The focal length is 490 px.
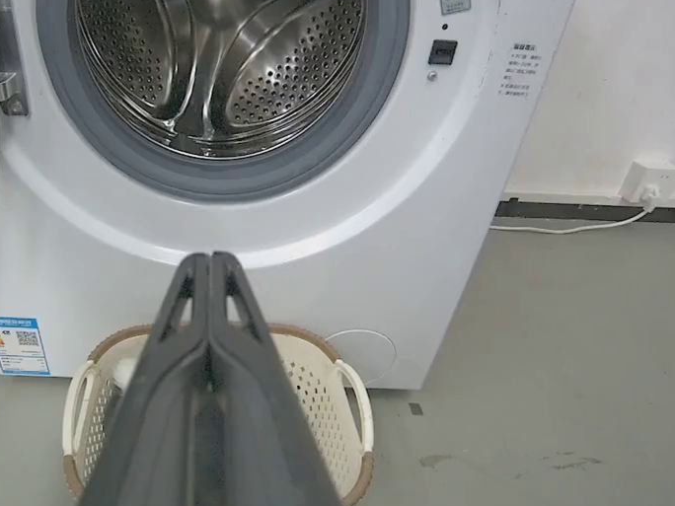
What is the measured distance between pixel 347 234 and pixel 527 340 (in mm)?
499

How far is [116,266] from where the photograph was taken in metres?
0.516

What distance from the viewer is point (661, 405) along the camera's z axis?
83.3 cm

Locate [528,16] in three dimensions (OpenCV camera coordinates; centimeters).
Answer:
(16.0, -20.3, 44.7)

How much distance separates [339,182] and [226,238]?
14.0 cm

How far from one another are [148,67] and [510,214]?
0.891 meters

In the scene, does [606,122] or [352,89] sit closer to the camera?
[352,89]

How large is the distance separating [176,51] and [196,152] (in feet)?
1.082

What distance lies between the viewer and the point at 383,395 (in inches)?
29.30

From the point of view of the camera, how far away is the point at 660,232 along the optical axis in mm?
1295

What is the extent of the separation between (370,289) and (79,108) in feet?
1.250

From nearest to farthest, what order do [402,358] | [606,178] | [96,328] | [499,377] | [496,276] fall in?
[96,328]
[402,358]
[499,377]
[496,276]
[606,178]

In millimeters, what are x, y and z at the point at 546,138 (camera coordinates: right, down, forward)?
(439, -248, 1151)

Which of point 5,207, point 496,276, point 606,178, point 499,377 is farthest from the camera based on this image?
point 606,178

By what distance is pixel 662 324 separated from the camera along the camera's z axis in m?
1.004

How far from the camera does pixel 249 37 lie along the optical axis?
2.465 feet

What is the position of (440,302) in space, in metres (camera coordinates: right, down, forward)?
(0.120, 0.060, 0.628)

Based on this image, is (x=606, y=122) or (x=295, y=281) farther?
(x=606, y=122)

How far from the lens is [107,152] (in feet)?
1.506

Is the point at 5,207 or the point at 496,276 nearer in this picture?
the point at 5,207

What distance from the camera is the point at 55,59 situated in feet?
1.302

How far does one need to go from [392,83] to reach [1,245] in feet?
1.476

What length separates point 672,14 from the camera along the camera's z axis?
40.94 inches
